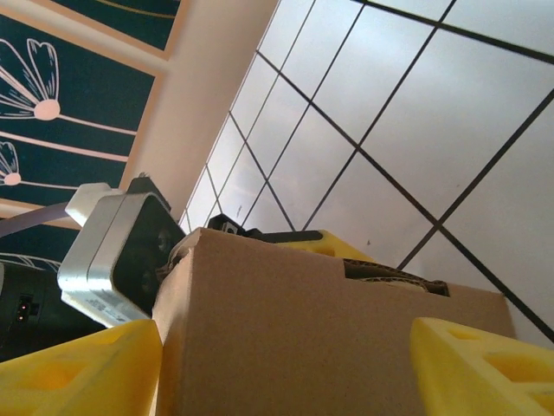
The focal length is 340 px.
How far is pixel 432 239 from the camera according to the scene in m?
0.207

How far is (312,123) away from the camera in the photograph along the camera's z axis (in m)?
0.341

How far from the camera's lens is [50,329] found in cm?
17.3

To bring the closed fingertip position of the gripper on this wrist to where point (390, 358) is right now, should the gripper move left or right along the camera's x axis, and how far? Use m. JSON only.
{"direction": "right", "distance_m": 0.033}

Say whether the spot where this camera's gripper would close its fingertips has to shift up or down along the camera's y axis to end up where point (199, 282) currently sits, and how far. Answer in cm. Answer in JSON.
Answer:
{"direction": "up", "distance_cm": 1.7}

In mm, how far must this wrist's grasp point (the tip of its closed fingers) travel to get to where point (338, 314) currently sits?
19

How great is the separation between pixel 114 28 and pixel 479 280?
55.8 cm

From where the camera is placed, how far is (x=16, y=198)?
603 millimetres

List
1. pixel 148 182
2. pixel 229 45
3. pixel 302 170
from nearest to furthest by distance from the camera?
1. pixel 148 182
2. pixel 302 170
3. pixel 229 45

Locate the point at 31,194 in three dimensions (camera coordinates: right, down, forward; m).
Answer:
(-0.441, -0.031, 0.608)

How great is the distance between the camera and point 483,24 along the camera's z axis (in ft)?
0.678

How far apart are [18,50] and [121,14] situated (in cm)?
15.3

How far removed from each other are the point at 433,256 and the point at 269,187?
219 mm

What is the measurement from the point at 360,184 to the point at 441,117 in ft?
0.246

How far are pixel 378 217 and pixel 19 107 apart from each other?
0.568 meters

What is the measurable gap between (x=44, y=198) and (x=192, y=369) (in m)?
0.686

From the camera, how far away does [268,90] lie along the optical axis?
0.440m

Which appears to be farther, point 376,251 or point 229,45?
point 229,45

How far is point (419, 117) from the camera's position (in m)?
0.234

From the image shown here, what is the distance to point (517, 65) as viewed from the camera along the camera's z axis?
0.185 m

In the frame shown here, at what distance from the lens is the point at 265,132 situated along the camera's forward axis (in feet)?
1.398

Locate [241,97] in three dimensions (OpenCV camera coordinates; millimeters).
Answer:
(-52, -171, 514)

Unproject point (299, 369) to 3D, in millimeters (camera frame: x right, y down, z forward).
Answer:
(6, 40, 85)

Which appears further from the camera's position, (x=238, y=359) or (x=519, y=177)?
(x=519, y=177)

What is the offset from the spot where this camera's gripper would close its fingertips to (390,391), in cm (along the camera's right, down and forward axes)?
(3.1, 1.7, 0.5)

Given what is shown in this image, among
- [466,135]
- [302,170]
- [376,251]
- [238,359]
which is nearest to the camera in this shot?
[238,359]

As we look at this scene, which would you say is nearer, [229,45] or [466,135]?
[466,135]
